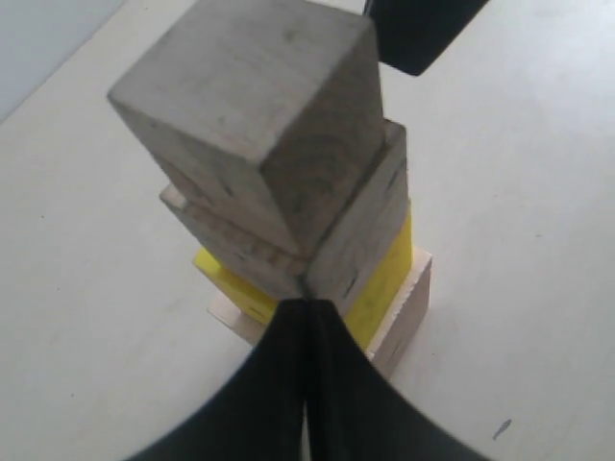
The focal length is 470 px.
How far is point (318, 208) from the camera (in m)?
0.103
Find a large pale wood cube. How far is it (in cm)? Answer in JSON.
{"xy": [253, 103], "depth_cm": 8.4}
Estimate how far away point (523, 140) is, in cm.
33.4
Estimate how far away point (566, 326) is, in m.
0.268
